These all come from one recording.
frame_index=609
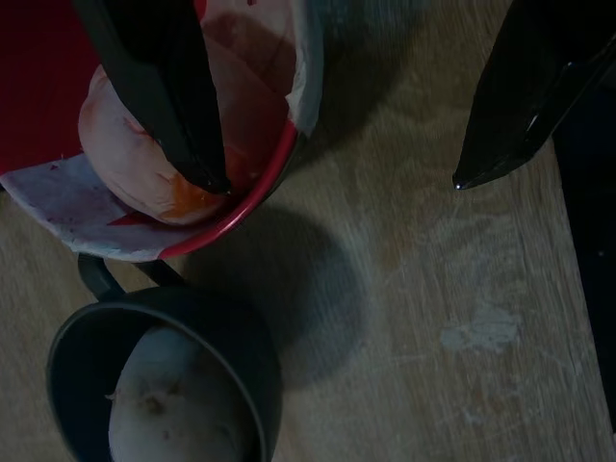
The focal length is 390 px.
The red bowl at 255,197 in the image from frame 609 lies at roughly 0.118 meters from the camera.
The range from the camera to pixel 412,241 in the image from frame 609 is 0.184 meters.
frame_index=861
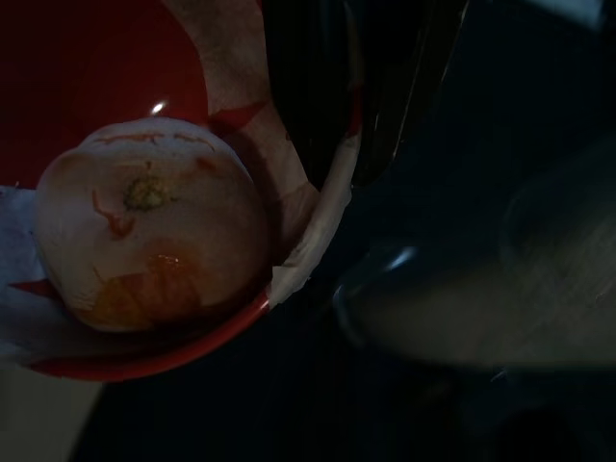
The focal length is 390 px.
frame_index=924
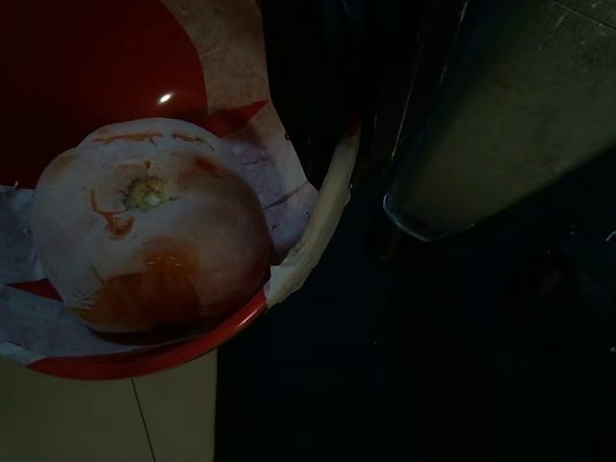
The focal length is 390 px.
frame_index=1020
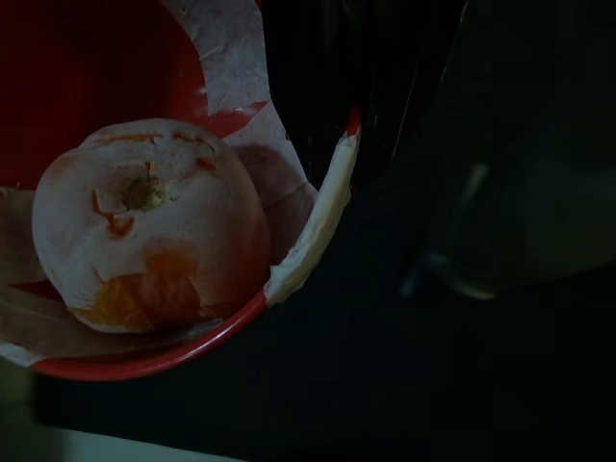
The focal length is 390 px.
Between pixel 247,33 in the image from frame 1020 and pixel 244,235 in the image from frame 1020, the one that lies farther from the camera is pixel 247,33 in the image from frame 1020.
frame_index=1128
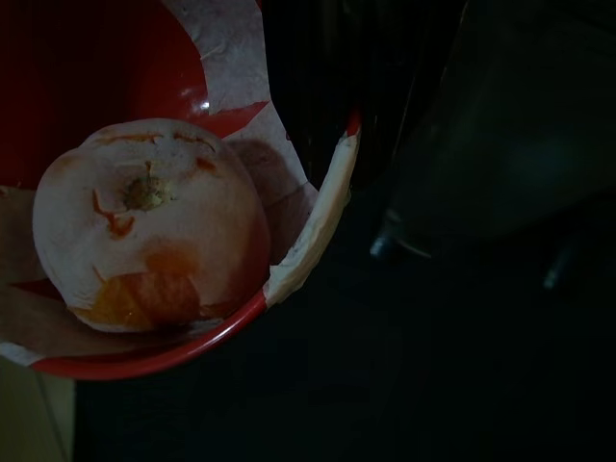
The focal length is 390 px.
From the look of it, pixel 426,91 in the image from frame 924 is 0.065 meters from the camera.
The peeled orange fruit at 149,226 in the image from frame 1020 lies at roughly 0.088 meters from the camera.
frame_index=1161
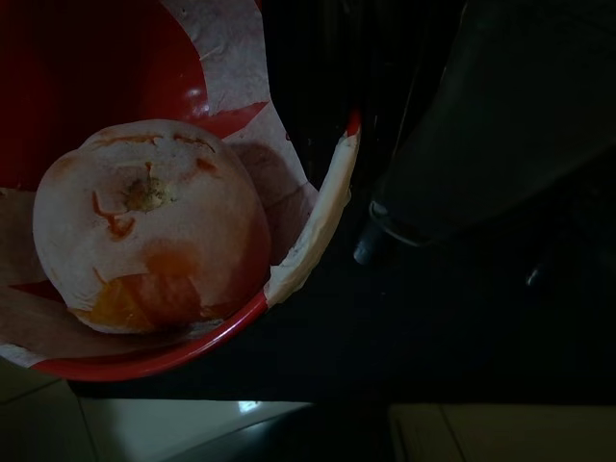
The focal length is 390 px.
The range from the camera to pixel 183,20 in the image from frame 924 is 0.164 meters.
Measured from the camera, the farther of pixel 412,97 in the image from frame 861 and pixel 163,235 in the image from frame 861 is pixel 163,235 in the image from frame 861.
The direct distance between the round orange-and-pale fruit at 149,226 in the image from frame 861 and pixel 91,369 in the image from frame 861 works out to 0.041 meters.
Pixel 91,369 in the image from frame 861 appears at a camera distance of 0.081 meters.
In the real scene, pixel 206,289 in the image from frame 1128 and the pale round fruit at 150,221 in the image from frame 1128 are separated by 0.025 meters, point to point.
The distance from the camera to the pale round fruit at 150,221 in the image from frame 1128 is 0.107 meters.
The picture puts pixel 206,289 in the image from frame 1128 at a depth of 0.100 meters.
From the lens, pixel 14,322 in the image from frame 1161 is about 0.099 meters away.
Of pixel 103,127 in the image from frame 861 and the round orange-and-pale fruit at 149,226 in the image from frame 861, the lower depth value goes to the round orange-and-pale fruit at 149,226 in the image from frame 861.
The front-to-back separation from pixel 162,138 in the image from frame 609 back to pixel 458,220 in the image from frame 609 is 0.099 meters.
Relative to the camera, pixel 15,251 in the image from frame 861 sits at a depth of 0.117 meters.
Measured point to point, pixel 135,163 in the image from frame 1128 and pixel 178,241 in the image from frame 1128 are 0.025 meters apart.
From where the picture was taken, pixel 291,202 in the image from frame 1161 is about 0.115 meters away.
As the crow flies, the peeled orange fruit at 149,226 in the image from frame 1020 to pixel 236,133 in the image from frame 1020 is 0.055 meters.
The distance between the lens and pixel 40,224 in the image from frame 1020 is 0.101 meters.
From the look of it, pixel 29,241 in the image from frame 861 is 0.121 meters from the camera.
